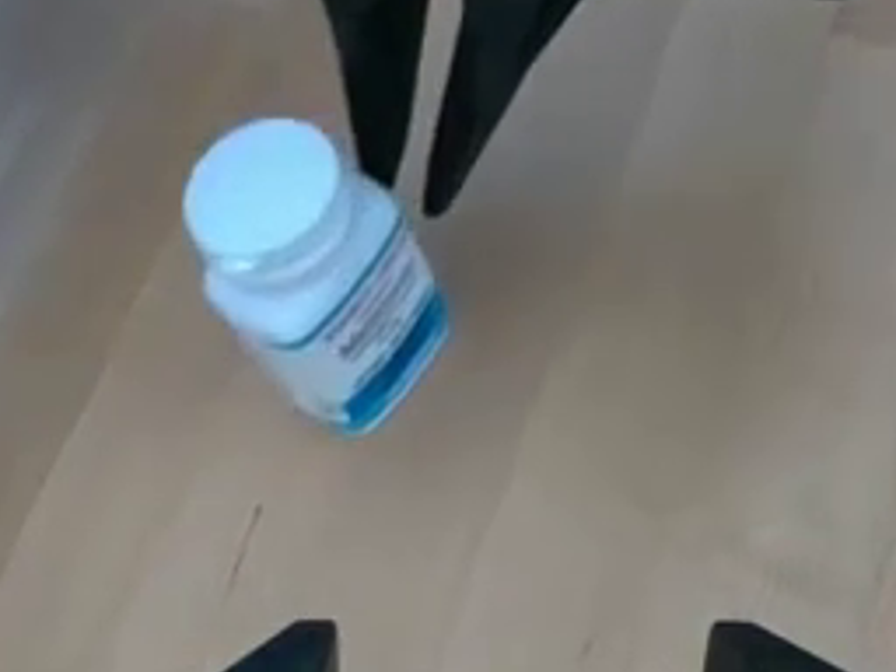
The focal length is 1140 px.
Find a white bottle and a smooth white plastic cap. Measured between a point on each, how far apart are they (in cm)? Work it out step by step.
White bottle: at (316, 271), depth ≈ 26.6 cm
Smooth white plastic cap: at (271, 169), depth ≈ 26.6 cm
Difference across the image ≈ 2.6 cm
Depth difference = 26.6 - 26.6 = 0.0 cm
Total distance = √(difference across the image² + depth difference²) = √(2.6² + 0.0²) = 2.6 cm
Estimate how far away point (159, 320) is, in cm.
36.7
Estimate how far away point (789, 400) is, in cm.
29.8
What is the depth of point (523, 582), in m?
0.299
